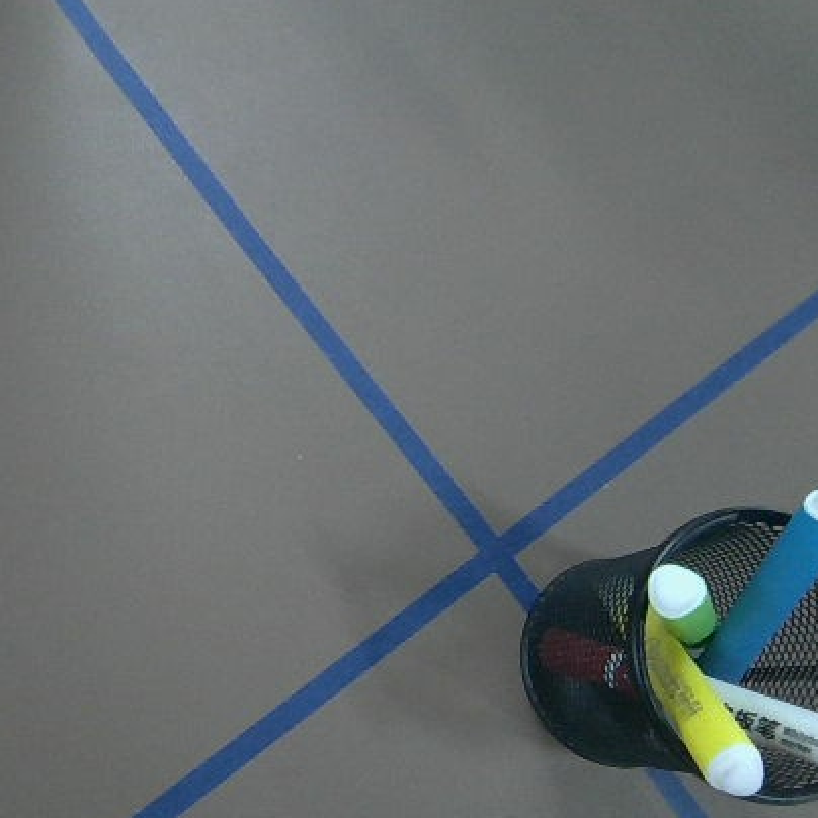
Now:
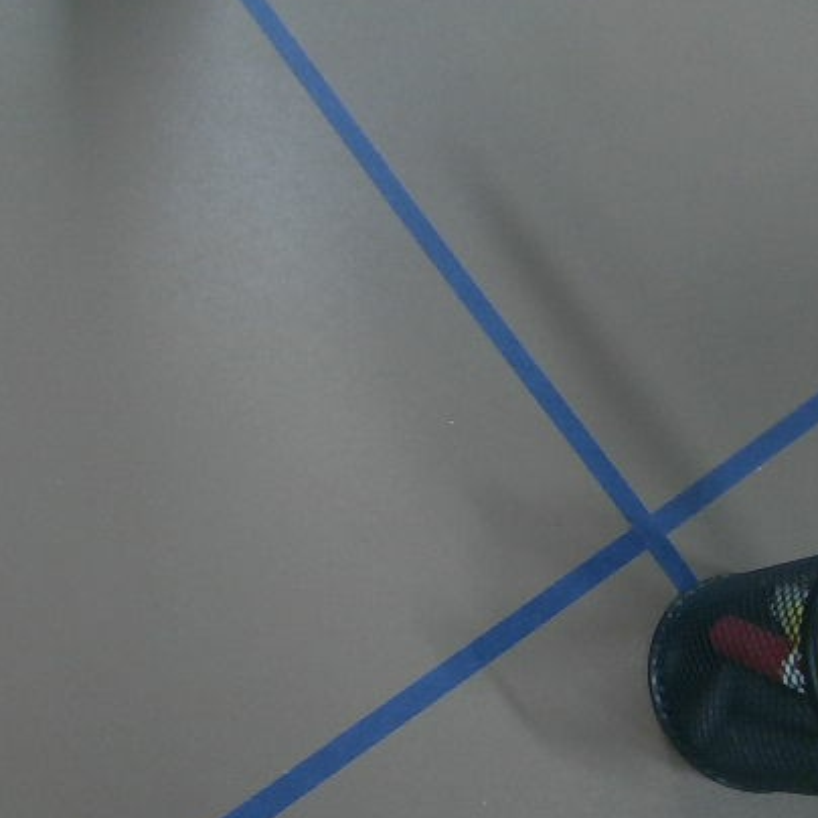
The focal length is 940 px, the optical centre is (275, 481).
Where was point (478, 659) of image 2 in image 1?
[329, 689]
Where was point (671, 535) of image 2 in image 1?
[517, 556]
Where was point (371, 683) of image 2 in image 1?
[224, 719]
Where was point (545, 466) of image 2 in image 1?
[394, 496]
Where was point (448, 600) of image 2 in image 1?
[299, 633]
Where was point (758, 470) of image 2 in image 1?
[605, 488]
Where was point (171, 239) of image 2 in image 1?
[16, 288]
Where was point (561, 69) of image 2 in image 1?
[409, 94]
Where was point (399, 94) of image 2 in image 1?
[245, 127]
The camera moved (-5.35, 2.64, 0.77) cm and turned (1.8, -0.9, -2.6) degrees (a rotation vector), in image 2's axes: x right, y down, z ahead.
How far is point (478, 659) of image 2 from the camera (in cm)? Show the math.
Same point in image 1: (329, 689)
Lens distortion: small
Corrected for the turn = (329, 689) rotated by (-1.8, 0.9, 2.6) degrees = (334, 723)
Parallax in x = 334 - 478 = -144 px
Pixels from centre = 334 - 275 = 59 px
Depth = (focal length × move right - pixels from centre × move ahead) / parallax = (940 × (-5.35) - 59 × 0.77) / (-144) = (-5029 - 45.43) / (-144) = -5074.43 / (-144) = 35.2 cm
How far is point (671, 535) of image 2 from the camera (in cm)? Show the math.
Same point in image 1: (517, 556)
Lens distortion: small
Corrected for the turn = (517, 556) rotated by (-1.8, 0.9, 2.6) degrees = (529, 598)
Parallax in x = 529 - 671 = -142 px
Pixels from centre = 529 - 275 = 254 px
Depth = (focal length × move right - pixels from centre × move ahead) / parallax = (940 × (-5.35) - 254 × 0.77) / (-142) = (-5029 - 195.58) / (-142) = -5224.58 / (-142) = 36.8 cm
